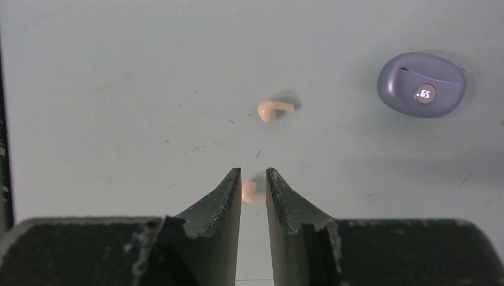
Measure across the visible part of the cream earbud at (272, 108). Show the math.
True size ≈ 2.5 cm
Edges: (259, 115), (285, 102)
Size in the image = sqrt((285 - 259)^2 + (115 - 102)^2) = 29 px
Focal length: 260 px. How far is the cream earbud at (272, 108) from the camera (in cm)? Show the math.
Distance from the camera = focal length * true size / size in the image = 260 * 2.5 / 29 = 22.4 cm
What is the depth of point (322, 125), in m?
0.23
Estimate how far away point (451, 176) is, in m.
0.22
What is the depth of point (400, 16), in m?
0.21
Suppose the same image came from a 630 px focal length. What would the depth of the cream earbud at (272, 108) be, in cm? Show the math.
Distance from the camera = focal length * true size / size in the image = 630 * 2.5 / 29 = 54.3 cm
